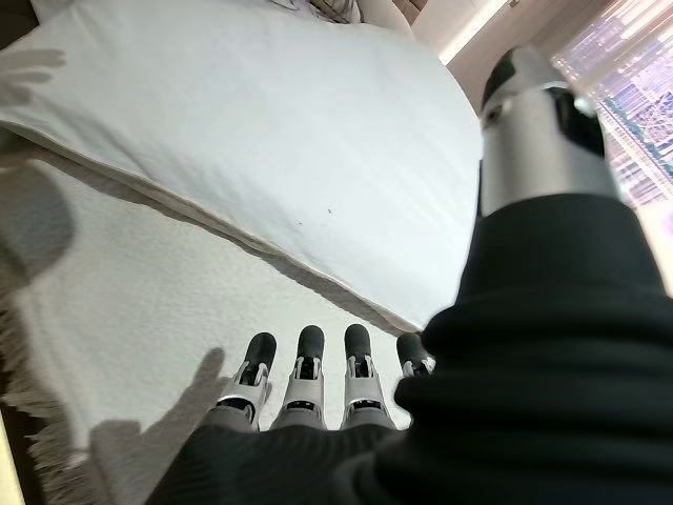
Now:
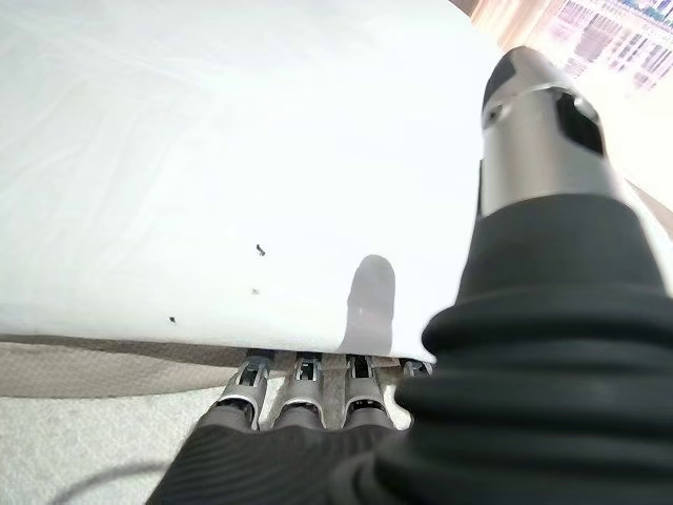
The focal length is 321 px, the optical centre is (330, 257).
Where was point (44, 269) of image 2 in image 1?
[261, 189]
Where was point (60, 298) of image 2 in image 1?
[263, 198]
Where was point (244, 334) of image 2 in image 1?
[308, 229]
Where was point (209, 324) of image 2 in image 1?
[300, 222]
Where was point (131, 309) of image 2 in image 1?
[281, 209]
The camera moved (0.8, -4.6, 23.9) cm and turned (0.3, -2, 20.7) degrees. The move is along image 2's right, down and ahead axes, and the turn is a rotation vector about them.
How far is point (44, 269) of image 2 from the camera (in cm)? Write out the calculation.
In image 1: (261, 189)
Lens distortion: small
Without the rotation = (261, 189) rotated by (-0.3, 2, -20.7) degrees = (253, 218)
Shift in x = 253 - 44 = 209 px
Pixels from centre = 253 - 330 = -77 px
Depth = (focal length × move right - pixels from centre × move ahead) / shift = (321 × 0.8 - (-77) × 23.9) / 209 = (256.8 - (-1840.3)) / 209 = 2097.1 / 209 = 10.0 cm
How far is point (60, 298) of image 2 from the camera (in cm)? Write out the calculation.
In image 1: (263, 198)
Lens distortion: small
Without the rotation = (263, 198) rotated by (-0.3, 2, -20.7) degrees = (258, 225)
Shift in x = 258 - 60 = 198 px
Pixels from centre = 258 - 330 = -72 px
Depth = (focal length × move right - pixels from centre × move ahead) / shift = (321 × 0.8 - (-72) × 23.9) / 198 = (256.8 - (-1720.8)) / 198 = 1977.6 / 198 = 10.0 cm
